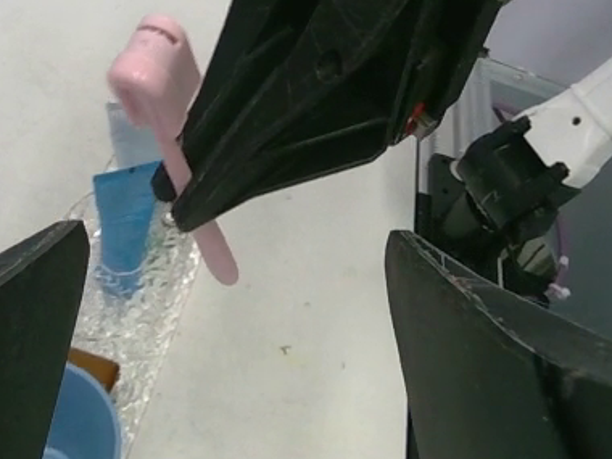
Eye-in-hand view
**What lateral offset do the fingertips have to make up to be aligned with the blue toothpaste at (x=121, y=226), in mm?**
81 mm to the left or so.

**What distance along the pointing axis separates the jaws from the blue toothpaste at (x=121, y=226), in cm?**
14.3 cm ahead.

